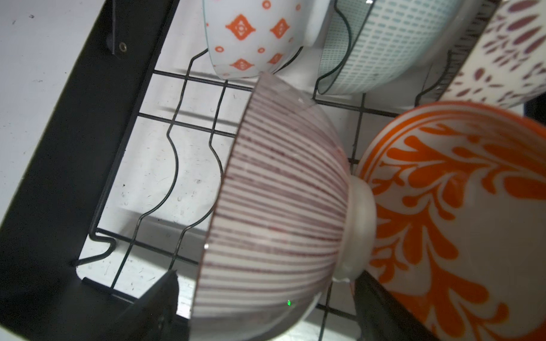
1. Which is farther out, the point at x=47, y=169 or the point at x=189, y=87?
The point at x=189, y=87
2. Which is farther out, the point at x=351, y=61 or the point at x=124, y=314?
The point at x=351, y=61
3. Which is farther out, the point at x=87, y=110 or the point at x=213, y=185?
The point at x=213, y=185
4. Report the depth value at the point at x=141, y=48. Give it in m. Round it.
0.14 m
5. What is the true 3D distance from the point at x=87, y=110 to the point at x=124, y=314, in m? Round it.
0.12 m
